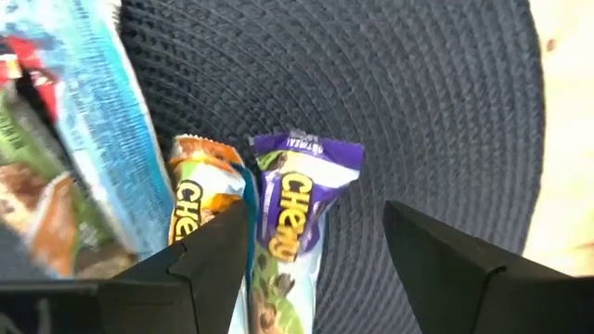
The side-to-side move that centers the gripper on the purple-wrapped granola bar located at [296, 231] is 0.4 in to the left.
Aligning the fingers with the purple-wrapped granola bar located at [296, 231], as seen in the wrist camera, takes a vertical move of 0.2 in down.
